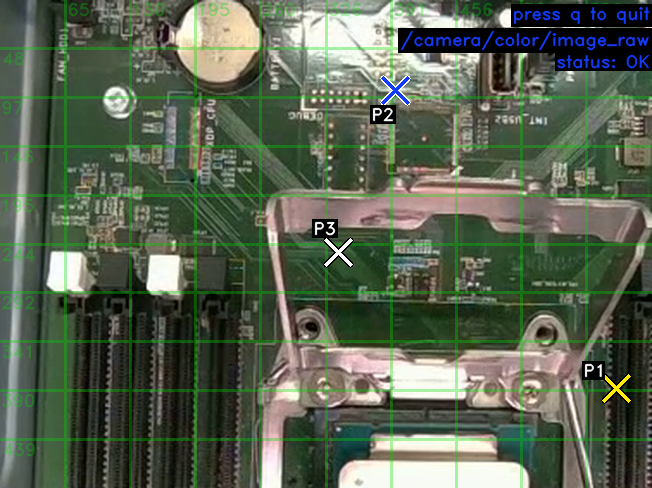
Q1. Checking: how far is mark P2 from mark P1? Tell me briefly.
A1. Looks like 8.8 centimeters.

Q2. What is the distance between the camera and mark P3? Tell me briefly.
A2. 16.2 centimeters, roughly.

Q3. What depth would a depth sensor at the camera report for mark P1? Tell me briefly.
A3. Maybe 15.5 centimeters.

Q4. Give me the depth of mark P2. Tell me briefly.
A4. 16.2 centimeters from the camera.

